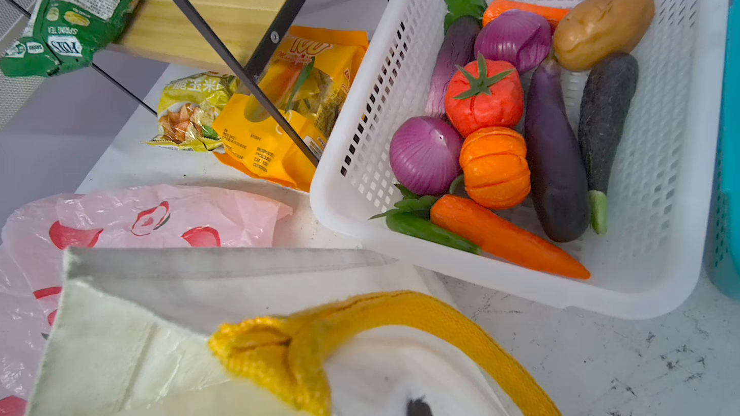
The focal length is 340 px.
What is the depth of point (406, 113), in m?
0.363
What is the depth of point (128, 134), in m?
0.556
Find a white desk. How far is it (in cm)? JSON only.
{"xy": [659, 406], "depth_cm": 25.6}
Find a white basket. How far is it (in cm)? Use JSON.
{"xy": [659, 247], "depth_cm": 21.2}
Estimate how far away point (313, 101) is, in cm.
35.7
